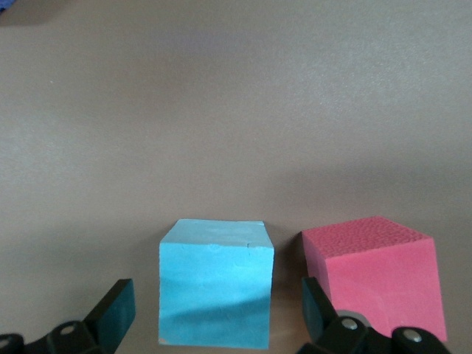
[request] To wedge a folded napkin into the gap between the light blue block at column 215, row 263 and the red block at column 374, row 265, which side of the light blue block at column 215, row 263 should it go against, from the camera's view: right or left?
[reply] Right
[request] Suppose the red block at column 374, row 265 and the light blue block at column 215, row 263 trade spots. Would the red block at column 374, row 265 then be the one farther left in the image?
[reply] Yes
